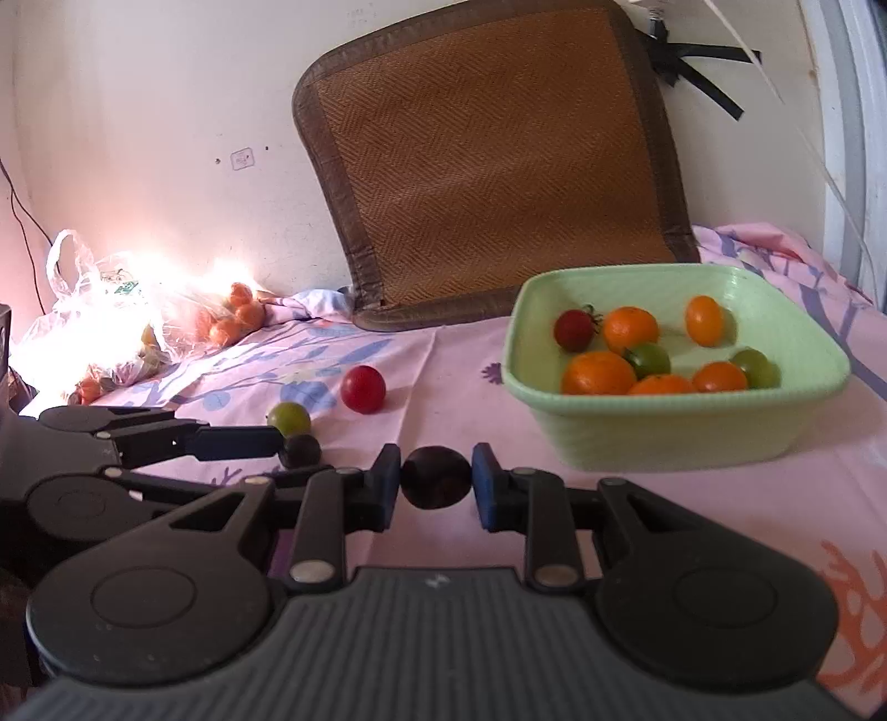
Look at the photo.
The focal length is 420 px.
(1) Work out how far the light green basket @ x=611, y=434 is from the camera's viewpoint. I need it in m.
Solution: 0.154 m.
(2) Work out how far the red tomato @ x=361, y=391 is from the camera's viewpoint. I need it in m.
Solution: 0.254 m.
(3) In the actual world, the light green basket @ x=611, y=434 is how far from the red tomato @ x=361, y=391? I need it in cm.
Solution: 15.4 cm.
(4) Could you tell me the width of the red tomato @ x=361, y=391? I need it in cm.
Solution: 2.8 cm.
